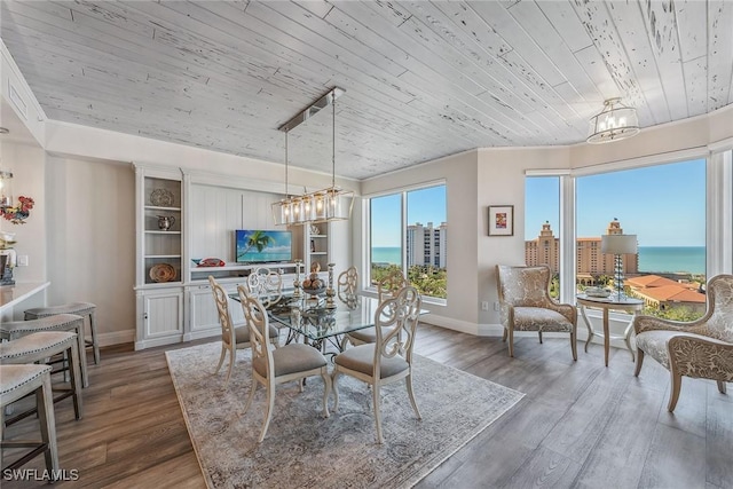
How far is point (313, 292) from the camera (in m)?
3.22
